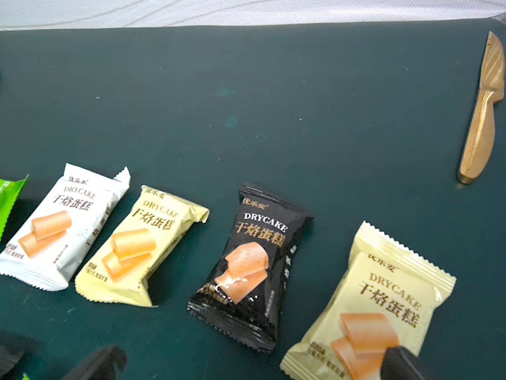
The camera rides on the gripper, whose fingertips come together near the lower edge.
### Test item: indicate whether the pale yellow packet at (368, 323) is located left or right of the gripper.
right

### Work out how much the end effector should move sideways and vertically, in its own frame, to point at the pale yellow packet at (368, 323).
2.8 in to the right, 1.3 in down

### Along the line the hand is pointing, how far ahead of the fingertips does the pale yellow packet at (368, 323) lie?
2.0 in

